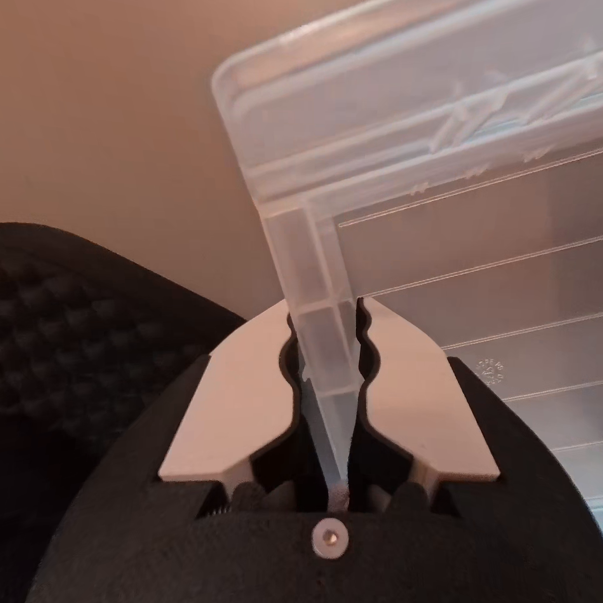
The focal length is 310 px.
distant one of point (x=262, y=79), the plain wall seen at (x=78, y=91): the plain wall seen at (x=78, y=91)
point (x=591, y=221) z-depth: 12.5cm
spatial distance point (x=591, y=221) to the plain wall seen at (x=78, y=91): 22.7cm
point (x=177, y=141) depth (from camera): 14.9cm
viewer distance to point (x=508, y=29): 6.7cm
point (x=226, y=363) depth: 9.2cm
